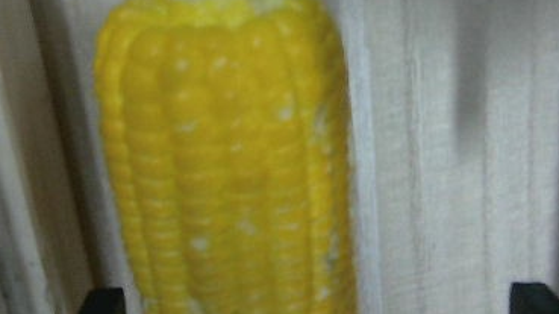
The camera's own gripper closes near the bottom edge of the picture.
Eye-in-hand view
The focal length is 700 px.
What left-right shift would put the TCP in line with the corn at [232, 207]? Left by 1.7 cm.
